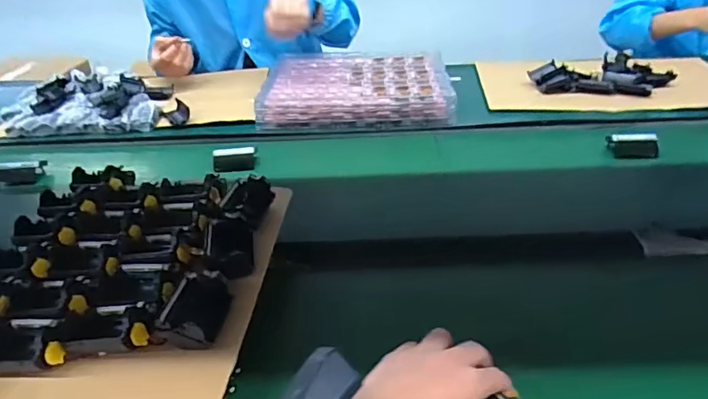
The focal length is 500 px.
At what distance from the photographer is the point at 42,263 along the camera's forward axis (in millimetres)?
521

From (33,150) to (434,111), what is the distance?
71.8 cm

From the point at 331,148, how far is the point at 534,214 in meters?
0.365

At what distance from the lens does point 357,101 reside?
0.893 meters

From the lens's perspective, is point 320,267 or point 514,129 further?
point 514,129

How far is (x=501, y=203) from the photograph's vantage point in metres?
0.791

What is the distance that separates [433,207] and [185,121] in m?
0.489

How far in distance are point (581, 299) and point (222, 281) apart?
18.91 inches

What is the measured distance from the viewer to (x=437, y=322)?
770mm

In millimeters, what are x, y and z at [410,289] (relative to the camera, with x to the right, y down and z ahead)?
(90, 143, 785)

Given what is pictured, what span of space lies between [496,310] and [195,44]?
3.050 feet

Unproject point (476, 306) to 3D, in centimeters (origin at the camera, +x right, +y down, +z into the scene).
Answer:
(18.7, 16.2, 75.7)

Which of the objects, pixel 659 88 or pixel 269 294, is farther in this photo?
pixel 659 88

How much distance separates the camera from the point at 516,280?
737 mm

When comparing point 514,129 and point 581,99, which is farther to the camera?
point 581,99

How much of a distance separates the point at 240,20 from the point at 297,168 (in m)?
0.512

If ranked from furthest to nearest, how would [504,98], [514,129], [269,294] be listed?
[504,98] > [514,129] > [269,294]

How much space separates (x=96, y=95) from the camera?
1002 millimetres

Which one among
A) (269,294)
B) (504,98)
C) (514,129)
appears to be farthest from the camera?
(504,98)

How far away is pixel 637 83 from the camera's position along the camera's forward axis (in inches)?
38.63

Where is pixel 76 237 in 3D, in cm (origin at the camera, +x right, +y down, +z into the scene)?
(-31.5, 4.3, 56.6)

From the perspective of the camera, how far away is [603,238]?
2.227ft

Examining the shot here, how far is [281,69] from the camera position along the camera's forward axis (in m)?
1.055
